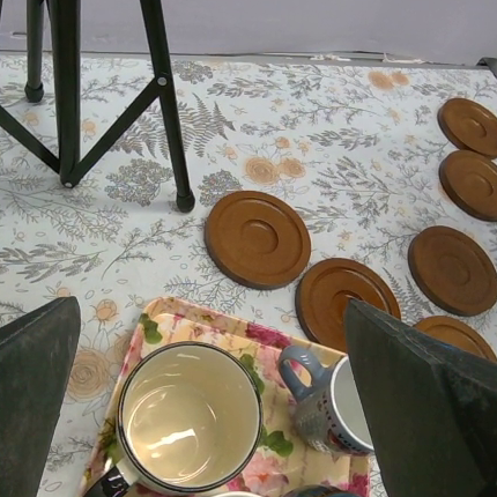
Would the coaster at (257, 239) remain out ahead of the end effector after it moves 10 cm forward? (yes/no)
Yes

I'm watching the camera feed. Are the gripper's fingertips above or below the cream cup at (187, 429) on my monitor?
Above

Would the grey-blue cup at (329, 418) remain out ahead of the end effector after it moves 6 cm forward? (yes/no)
No

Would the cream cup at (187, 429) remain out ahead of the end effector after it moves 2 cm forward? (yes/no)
Yes

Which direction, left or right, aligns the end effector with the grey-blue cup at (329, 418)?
Right

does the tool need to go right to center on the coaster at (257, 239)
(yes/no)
Yes

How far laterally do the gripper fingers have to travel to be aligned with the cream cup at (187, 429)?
2 cm left

